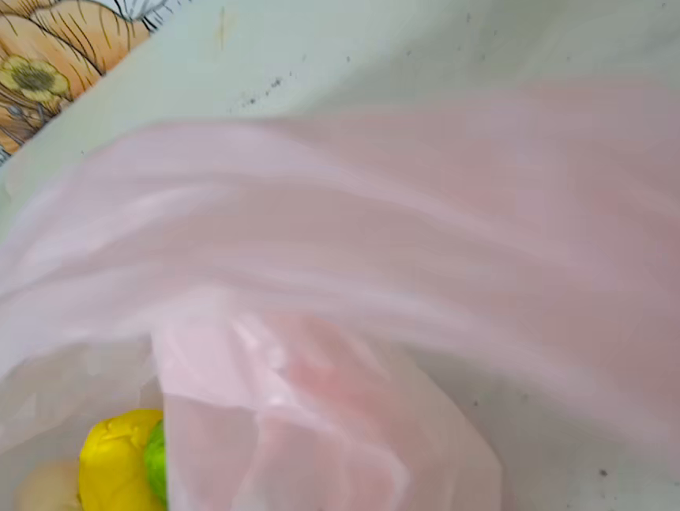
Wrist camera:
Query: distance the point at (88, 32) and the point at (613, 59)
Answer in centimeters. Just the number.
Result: 42.0
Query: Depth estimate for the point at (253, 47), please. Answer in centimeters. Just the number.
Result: 38.3
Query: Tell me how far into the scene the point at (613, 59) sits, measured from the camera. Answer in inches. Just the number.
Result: 9.4
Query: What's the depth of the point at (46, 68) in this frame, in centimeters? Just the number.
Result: 50.3
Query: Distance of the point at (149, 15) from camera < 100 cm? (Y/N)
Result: Y
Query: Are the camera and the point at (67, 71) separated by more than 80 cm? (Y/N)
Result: N
